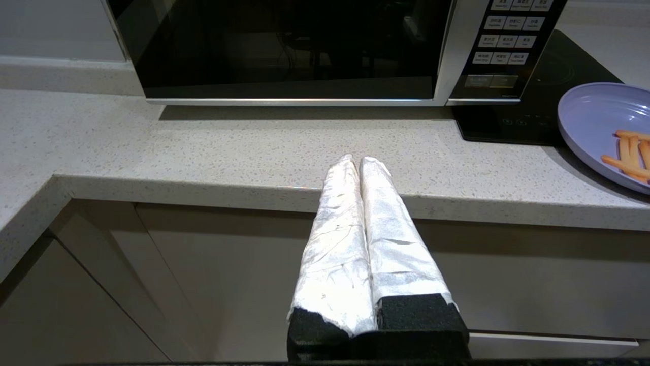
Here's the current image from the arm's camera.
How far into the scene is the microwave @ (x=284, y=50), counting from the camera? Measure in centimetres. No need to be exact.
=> Around 39 cm.
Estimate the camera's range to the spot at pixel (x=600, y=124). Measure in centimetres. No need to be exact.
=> Around 44 cm.
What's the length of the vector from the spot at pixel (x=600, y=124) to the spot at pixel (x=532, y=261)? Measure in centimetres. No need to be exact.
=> Around 21 cm.
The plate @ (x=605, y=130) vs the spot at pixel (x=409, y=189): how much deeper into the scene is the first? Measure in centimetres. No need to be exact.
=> Around 8 cm.
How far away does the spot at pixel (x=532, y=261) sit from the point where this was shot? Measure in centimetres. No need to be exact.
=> Around 42 cm.
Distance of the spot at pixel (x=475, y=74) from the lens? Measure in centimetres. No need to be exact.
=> Around 41 cm.
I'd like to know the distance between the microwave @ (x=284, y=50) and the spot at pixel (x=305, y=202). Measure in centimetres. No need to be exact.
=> Around 18 cm.
